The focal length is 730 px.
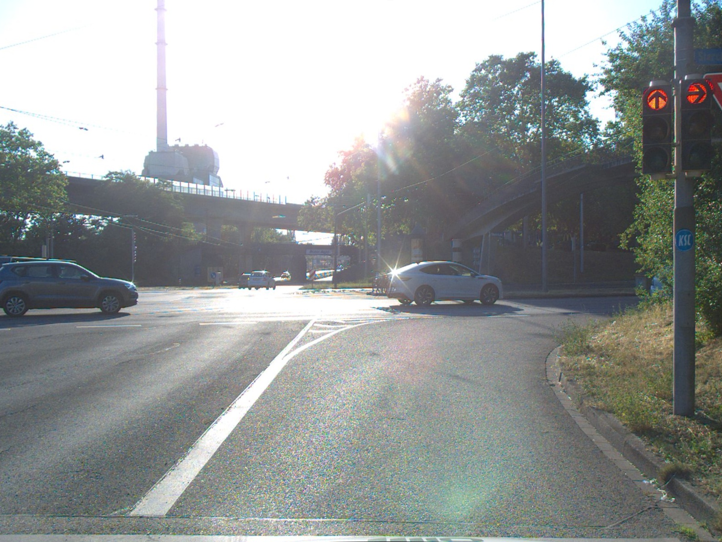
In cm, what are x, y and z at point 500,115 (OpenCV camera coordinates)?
(1428, -1512, 7387)

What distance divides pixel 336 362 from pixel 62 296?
46.0 feet

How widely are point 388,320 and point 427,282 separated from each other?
7.14m

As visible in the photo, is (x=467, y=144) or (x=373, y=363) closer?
(x=373, y=363)

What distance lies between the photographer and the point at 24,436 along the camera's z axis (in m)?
6.69

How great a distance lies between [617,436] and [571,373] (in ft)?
10.9

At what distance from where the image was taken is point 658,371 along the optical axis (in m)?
7.92

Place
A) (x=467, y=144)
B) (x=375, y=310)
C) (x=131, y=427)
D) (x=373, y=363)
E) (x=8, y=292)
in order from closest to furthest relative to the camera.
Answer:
1. (x=131, y=427)
2. (x=373, y=363)
3. (x=8, y=292)
4. (x=375, y=310)
5. (x=467, y=144)

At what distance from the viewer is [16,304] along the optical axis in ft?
72.3

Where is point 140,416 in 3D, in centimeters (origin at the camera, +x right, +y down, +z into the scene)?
(-224, 141, 750)

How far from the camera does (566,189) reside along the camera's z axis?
4797 centimetres

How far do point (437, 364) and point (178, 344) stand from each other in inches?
220

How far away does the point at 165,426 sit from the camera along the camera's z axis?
23.3 feet

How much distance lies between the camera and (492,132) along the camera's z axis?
72131mm

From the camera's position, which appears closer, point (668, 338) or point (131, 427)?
point (131, 427)

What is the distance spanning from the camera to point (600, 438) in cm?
663

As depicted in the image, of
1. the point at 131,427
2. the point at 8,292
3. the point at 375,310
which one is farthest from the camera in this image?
the point at 375,310

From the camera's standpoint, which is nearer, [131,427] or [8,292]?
[131,427]

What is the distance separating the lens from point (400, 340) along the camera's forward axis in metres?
15.0

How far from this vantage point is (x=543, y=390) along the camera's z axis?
910 cm

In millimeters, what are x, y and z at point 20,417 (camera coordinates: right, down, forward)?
(-3458, 1414, 7552)

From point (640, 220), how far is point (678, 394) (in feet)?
20.2

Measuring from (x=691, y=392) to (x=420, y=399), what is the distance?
2977 mm
